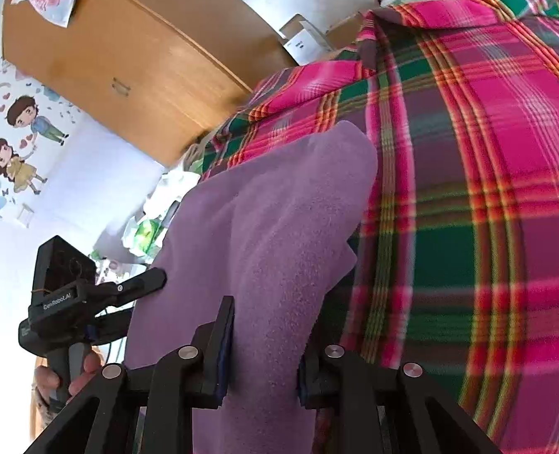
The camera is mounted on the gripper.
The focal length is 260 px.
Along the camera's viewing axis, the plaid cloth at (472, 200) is 12.2 cm out.
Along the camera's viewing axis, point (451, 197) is 13.3 cm out.
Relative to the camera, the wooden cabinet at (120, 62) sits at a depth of 71.9 cm.
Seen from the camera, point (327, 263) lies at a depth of 10.7 cm.
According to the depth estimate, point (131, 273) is 83.2 cm from the camera.
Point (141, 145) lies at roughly 121.7 cm from the camera.
